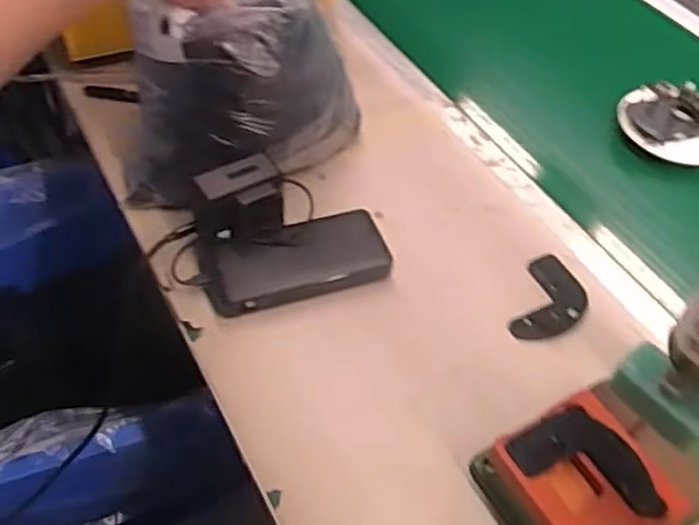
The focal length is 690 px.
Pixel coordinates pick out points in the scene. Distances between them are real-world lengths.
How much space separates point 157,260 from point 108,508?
0.316 metres

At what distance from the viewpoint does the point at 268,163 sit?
621 mm

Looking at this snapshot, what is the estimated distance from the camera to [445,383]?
565mm

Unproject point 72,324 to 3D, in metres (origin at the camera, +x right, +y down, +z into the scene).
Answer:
(-0.377, 0.084, 0.943)

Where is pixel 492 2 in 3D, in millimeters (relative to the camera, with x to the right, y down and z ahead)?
(233, -422, 1127)

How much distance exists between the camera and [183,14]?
56.2 centimetres

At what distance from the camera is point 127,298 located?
957mm

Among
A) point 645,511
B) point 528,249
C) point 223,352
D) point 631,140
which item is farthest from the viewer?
point 631,140

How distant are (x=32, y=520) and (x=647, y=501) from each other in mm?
572

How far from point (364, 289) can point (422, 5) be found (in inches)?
27.87

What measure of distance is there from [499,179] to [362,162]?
0.142m

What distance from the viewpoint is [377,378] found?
1.856ft

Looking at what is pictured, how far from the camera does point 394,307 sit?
2.002ft

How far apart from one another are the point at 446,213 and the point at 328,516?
315 mm

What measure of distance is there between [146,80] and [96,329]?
44.0 cm

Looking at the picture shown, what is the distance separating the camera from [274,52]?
1.881 ft

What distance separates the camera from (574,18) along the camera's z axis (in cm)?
106.8

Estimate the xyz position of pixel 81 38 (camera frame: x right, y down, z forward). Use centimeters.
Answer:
(-29.4, -24.5, 76.1)

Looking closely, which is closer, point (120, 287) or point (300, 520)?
point (300, 520)

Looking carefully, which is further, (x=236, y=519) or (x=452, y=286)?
(x=236, y=519)

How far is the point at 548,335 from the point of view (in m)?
0.591

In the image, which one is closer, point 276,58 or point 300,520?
point 300,520

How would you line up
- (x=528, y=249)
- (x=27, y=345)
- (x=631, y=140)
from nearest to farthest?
(x=528, y=249) → (x=631, y=140) → (x=27, y=345)
